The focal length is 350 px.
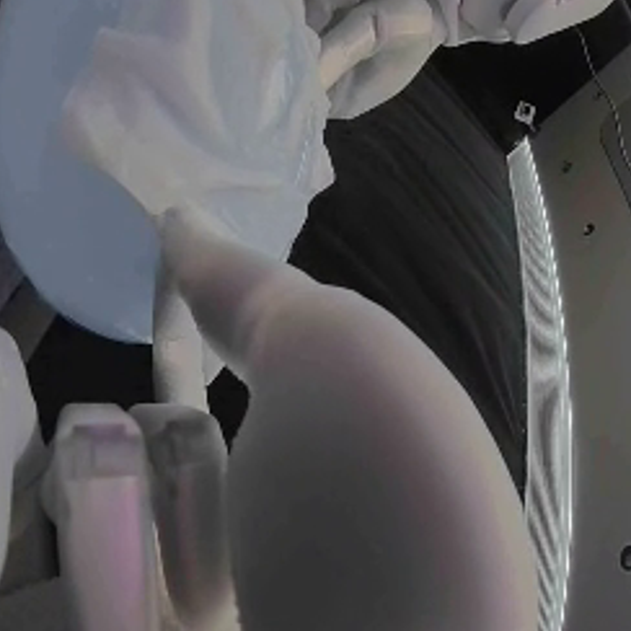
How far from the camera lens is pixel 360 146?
4.236 ft

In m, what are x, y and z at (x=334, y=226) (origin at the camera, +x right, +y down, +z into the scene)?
(0.064, -0.223, 1.096)

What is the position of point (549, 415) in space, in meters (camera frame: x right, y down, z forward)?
(1.022, 0.301, 1.333)

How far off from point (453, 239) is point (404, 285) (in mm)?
424

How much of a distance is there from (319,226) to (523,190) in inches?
64.62

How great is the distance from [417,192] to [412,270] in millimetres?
326

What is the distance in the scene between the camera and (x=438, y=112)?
1.773 meters

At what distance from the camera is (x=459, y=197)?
158.2 cm

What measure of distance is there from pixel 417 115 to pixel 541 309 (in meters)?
0.951

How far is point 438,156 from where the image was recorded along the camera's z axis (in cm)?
160.3

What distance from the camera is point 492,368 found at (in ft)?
4.423

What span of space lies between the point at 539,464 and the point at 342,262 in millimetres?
1046

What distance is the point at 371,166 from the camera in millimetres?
1284

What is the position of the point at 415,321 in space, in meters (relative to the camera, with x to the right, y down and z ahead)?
(0.327, 0.012, 1.143)

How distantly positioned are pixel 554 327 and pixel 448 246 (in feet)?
2.163

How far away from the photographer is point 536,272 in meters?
1.698

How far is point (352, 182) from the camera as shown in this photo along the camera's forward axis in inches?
47.38

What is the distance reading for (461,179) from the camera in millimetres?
1659
